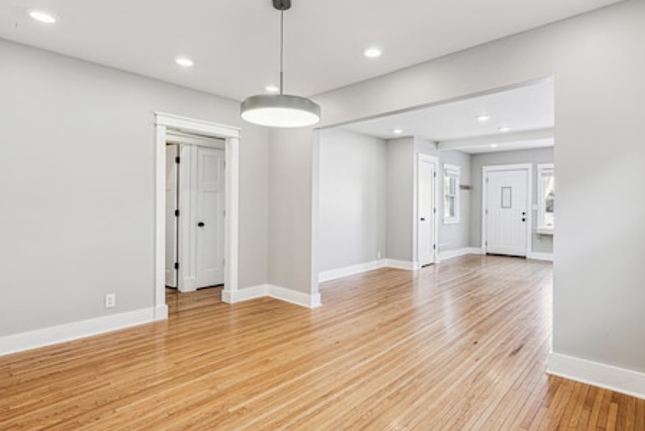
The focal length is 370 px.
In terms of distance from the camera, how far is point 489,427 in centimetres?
208

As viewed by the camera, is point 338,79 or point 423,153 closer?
point 338,79

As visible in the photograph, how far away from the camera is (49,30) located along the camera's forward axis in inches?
117

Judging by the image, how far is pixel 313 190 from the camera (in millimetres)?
4600

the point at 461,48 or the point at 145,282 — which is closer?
the point at 461,48

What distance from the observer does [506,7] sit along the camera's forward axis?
2.43 meters

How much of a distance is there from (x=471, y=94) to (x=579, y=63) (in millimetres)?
786

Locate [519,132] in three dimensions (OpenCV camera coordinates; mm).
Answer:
(3667, -1545, 6622)

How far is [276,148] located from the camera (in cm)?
499

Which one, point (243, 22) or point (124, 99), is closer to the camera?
point (243, 22)

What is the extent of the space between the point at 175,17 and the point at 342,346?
295cm

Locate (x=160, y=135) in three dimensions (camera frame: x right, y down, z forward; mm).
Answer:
(-1745, -872, 4043)

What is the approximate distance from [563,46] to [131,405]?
3.81 metres

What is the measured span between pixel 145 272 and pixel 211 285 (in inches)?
70.4

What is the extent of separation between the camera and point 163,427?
2.16 m

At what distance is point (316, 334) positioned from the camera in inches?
143

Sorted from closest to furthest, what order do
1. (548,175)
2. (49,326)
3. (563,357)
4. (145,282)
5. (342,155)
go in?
(563,357) → (49,326) → (145,282) → (342,155) → (548,175)

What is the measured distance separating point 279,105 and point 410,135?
506cm

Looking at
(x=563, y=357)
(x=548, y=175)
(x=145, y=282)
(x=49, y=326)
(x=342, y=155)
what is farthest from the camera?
(x=548, y=175)

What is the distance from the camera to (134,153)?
389cm

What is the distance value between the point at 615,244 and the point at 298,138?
3435 mm

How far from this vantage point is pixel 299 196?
15.5 feet

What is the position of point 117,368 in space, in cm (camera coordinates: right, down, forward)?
(-156, 116, 292)
